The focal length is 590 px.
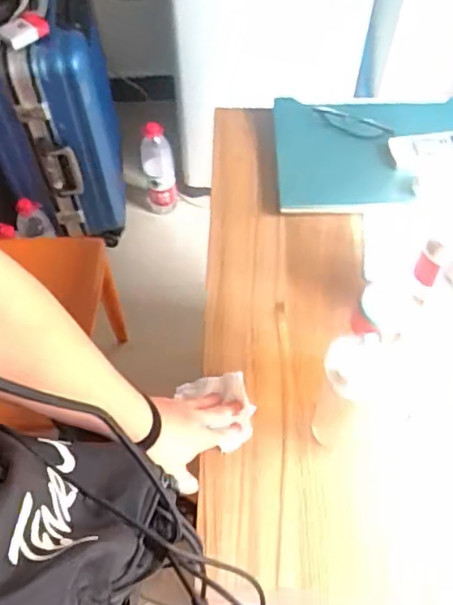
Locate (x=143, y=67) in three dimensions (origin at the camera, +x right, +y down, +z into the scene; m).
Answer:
(-0.280, -0.786, 2.045)

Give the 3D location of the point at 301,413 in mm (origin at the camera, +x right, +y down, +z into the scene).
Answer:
(100, 147, 776)

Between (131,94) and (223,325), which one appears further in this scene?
(131,94)

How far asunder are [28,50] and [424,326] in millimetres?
1065

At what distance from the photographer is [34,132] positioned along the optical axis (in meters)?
1.484

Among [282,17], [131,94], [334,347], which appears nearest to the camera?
[334,347]

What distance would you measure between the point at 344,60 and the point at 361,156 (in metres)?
0.828

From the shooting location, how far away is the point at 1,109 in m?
1.425

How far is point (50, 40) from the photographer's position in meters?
1.353

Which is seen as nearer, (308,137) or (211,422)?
(211,422)

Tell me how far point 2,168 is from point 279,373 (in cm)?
104.4

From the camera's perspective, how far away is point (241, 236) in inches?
36.54

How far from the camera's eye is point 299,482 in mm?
723

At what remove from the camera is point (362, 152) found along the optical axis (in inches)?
40.68

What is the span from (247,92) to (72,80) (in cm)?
73.5

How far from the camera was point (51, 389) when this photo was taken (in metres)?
0.485

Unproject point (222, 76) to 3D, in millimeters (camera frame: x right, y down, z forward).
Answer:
(-12, -721, 1948)

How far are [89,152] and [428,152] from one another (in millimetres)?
891

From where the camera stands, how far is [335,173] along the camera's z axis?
41.54 inches

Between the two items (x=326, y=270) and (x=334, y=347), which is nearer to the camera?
(x=334, y=347)

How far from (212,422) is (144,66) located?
1639mm

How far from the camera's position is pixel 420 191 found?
0.944m

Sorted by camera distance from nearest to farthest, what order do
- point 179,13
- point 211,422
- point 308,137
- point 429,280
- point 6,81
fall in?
point 211,422
point 429,280
point 308,137
point 6,81
point 179,13
